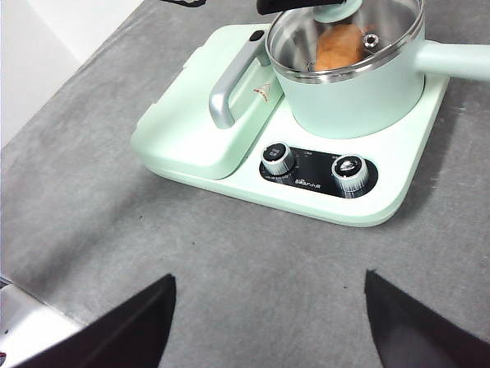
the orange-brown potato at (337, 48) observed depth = 36 centimeters.
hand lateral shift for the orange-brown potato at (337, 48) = 7 centimeters right.
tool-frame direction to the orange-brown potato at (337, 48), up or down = Up.
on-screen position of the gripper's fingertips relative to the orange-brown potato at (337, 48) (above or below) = Below.
